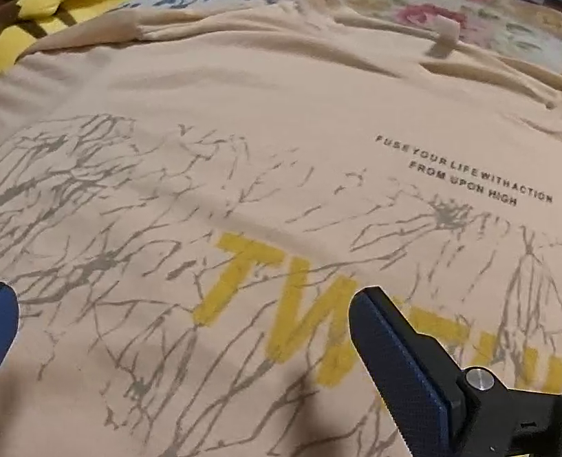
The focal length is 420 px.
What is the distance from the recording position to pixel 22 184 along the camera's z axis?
19.4cm

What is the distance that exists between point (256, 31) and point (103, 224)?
185mm

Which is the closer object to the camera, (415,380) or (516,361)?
(415,380)

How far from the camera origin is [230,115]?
0.237 metres

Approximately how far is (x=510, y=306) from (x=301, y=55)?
0.685ft

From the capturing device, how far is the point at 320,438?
131 mm

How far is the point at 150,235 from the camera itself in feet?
0.594

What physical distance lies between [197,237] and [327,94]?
12.6cm

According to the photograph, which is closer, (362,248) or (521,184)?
(362,248)

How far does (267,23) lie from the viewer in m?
0.294

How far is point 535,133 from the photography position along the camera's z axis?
0.231 metres

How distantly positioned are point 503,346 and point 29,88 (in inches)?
12.86

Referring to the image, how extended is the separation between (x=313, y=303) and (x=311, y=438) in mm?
53

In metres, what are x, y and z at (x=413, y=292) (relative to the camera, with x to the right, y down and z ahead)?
(0.055, 0.027, 0.169)

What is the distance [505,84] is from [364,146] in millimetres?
139

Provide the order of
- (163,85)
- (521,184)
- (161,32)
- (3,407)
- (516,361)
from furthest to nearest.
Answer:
(161,32)
(163,85)
(521,184)
(516,361)
(3,407)

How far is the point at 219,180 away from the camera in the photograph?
0.674ft

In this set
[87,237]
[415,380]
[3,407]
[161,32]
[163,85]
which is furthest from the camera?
[161,32]

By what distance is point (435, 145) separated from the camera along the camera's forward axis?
0.222m

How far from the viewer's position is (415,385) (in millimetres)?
87

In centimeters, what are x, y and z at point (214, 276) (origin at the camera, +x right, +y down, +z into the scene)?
(-2.7, 2.0, 17.1)

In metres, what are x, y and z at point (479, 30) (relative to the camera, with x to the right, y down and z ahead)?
(0.538, -0.467, 0.920)

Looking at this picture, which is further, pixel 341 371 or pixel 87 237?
pixel 87 237
